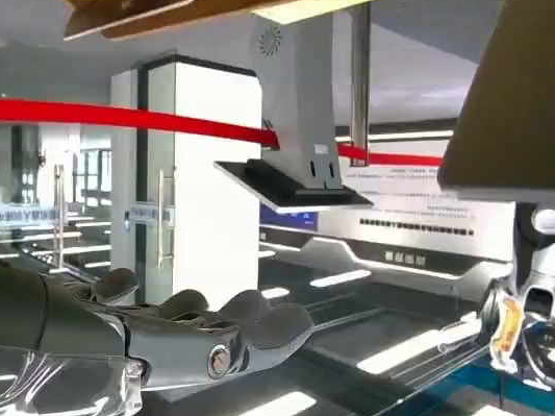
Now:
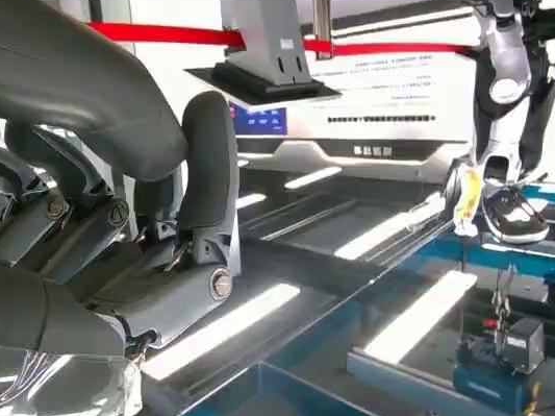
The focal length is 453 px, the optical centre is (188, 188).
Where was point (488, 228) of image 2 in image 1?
[530, 365]
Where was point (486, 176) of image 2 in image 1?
[527, 309]
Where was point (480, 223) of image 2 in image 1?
[520, 357]
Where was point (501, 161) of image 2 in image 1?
[544, 295]
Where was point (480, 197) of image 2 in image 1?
[520, 330]
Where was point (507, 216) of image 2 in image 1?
[551, 355]
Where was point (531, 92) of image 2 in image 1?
out of view
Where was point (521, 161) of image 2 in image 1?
out of view
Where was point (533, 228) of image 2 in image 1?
out of view
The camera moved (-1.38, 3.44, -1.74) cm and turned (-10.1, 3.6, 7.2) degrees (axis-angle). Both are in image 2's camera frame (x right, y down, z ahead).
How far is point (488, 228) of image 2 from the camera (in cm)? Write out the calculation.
Match in image 1: (530, 365)
Lens distortion: small
Without the rotation = (530, 365) rotated by (10.1, -3.6, -7.2) degrees = (487, 235)
Parallax in y = 235 - 228 = 7 px, too small to triangulate
Estimated depth: about 192.1 cm
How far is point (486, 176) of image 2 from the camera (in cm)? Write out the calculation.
Match in image 1: (527, 309)
Lens distortion: small
Without the rotation = (527, 309) rotated by (10.1, -3.6, -7.2) degrees = (484, 185)
Parallax in y = 185 - 176 = 9 px, too small to triangulate
Estimated depth: about 167.0 cm
